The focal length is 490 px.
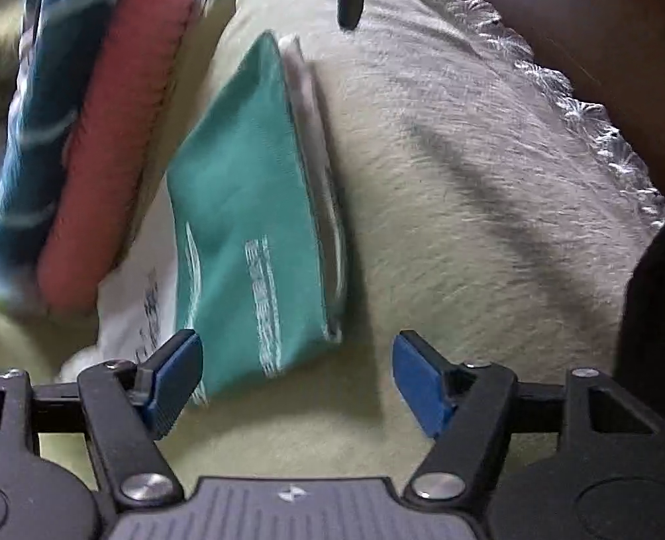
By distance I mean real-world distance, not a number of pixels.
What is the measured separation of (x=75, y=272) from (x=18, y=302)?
13.4 cm

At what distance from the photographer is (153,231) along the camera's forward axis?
0.371 m

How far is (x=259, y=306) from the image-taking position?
0.207m

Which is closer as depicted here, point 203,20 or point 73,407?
point 73,407

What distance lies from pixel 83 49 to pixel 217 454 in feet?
1.186

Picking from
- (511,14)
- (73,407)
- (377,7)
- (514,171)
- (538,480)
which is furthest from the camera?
(511,14)

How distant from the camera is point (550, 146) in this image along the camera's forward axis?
0.832ft

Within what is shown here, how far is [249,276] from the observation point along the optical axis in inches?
8.53

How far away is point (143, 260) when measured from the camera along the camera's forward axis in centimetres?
40.2

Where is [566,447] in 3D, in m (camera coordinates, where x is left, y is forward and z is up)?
(-0.037, 0.068, -0.028)

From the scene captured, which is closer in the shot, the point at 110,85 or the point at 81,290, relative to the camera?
the point at 110,85

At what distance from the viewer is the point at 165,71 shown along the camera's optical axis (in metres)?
0.424

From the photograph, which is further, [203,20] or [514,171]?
[203,20]

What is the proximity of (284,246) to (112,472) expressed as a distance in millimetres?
141

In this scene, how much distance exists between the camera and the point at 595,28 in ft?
1.554

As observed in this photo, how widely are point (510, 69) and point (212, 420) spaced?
0.317m

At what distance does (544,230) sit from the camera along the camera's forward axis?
18.1cm

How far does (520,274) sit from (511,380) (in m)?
0.072

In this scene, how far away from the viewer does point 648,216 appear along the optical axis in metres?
0.265

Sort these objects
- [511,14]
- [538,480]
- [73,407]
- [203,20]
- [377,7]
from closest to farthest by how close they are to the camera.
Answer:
[538,480] < [73,407] < [377,7] < [203,20] < [511,14]

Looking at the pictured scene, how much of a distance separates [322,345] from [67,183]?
1.527 feet

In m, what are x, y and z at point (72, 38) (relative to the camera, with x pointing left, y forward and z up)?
(0.229, 0.360, 0.203)

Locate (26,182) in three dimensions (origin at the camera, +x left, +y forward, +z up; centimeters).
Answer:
(35.6, 49.5, 9.7)
